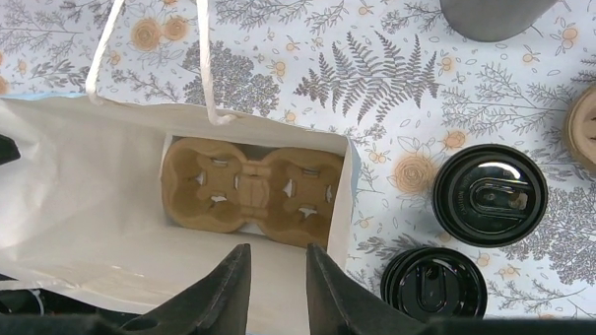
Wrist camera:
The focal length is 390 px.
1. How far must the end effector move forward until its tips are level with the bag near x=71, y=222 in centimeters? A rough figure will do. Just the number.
9
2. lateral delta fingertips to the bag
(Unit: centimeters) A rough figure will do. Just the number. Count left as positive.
15
